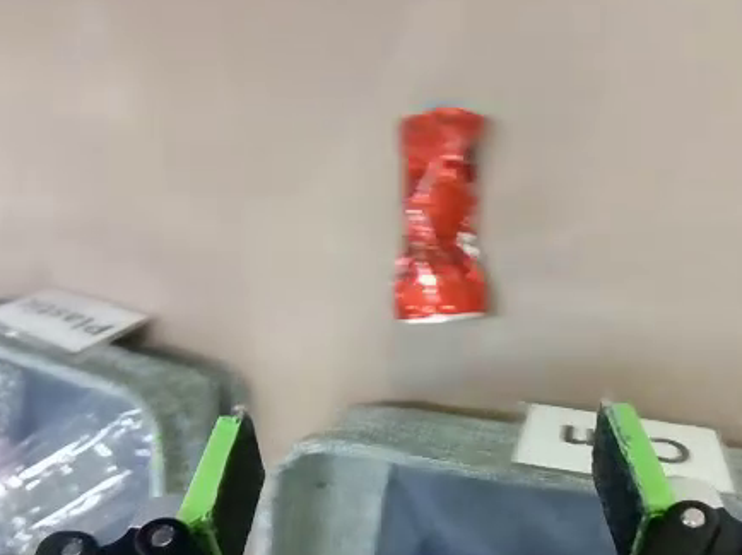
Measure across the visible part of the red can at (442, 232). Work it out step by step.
Real span ≈ 11.5 cm
Edges: (442, 108), (442, 320)
Span in the image = 320 - 108 = 212 px
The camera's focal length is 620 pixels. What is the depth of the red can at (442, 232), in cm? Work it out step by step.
Depth = focal length × real span / span in the image = 620 × 11.5 / 212 = 33.6 cm
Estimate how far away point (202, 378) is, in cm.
38.4
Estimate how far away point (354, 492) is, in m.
0.368
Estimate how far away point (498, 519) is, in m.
0.351
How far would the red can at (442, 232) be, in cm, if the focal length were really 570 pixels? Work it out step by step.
Depth = focal length × real span / span in the image = 570 × 11.5 / 212 = 30.9 cm
